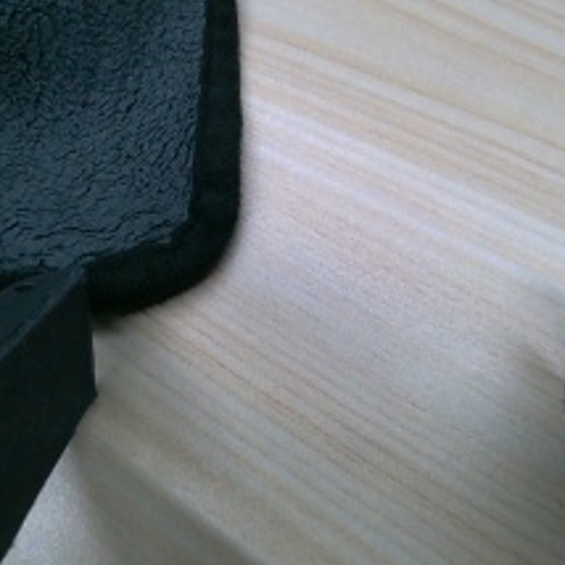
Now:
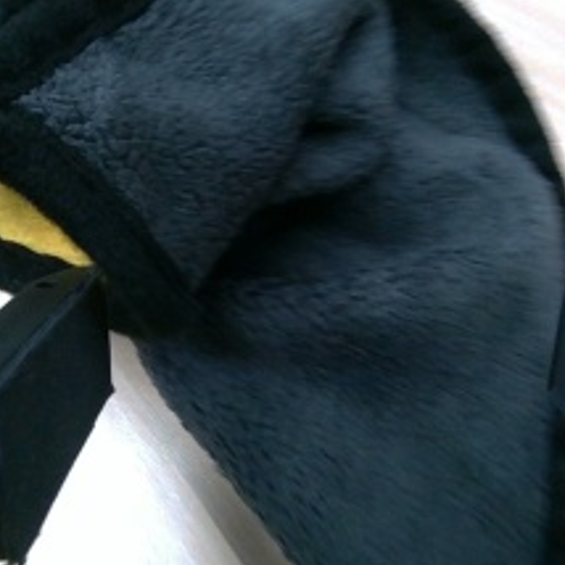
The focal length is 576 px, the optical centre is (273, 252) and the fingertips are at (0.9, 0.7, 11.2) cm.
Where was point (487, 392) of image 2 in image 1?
[138, 85]
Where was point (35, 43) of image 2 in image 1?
out of view
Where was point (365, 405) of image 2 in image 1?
[12, 116]
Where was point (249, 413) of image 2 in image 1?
out of view
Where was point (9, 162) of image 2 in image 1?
out of view
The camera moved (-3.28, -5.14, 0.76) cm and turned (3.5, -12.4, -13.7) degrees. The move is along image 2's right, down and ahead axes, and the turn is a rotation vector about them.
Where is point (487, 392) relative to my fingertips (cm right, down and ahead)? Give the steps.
In image 1: (138, 85)
Lens distortion: small
With the camera's turn undone = (138, 85) rotated by (-3.5, 12.4, 13.7) degrees = (302, 114)
Parallax in y = 114 - 392 = -278 px
Pixels from centre = 114 - 252 = -138 px
Depth = (focal length * move down - pixels from centre * move ahead) / parallax = (576 * (-5.14) - (-138) * 0.76) / (-278) = (-2960.64 - (-104.88)) / (-278) = -2855.76 / (-278) = 10.3 cm
Right of the camera = (x - centre x) * depth / focal length = (487 - 273) * 10.3 / 576 = 3.8 cm
Down from the camera = (y - centre y) * depth / focal length = (392 - 252) * 10.3 / 576 = 2.5 cm
From the fingertips = (right, down, depth) - fingertips = (3.8, 2.5, 10.3) - (0.9, 0.7, 11.2) = (2.9, 1.8, -0.9) cm
Is that point where the fingertips would close? maybe
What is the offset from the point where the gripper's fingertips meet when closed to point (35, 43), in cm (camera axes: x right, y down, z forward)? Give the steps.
In image 1: out of view, so can't triangulate
Estimated depth ≈ 8.1 cm
Right of the camera = (x - centre x) * depth / focal length = (35 - 273) * 8.1 / 576 = -3.3 cm
Down from the camera = (y - centre y) * depth / focal length = (43 - 252) * 8.1 / 576 = -2.9 cm
From the fingertips = (right, down, depth) - fingertips = (-3.3, -2.9, 8.1) - (0.9, 0.7, 11.2) = (-4.2, -3.6, -3.1) cm
Is that point where the fingertips would close? no
